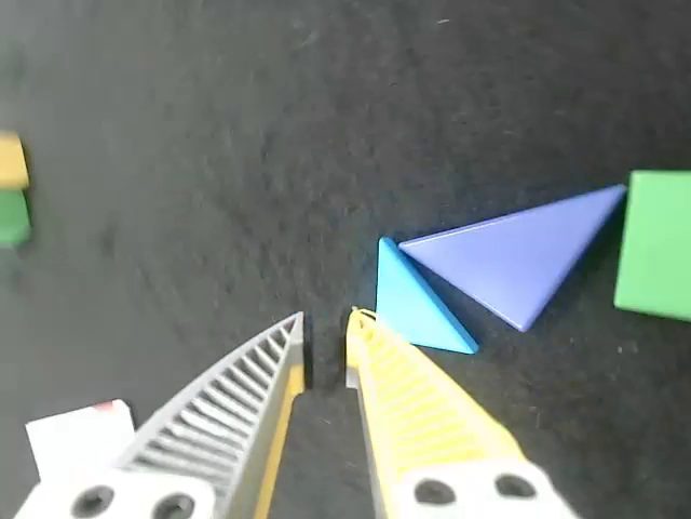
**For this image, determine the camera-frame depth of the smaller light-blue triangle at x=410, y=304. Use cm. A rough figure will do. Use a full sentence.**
In this image, the depth of the smaller light-blue triangle at x=410, y=304 is roughly 17 centimetres.

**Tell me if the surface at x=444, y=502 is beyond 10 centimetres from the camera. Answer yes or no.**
no

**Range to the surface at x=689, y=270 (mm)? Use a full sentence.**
Seen from the camera, the surface at x=689, y=270 lies at a depth of 126 millimetres.

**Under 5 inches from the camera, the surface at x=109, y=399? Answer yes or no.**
no

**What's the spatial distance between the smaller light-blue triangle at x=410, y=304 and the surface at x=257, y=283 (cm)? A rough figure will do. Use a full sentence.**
The vector from the smaller light-blue triangle at x=410, y=304 to the surface at x=257, y=283 has a length of 7 centimetres.

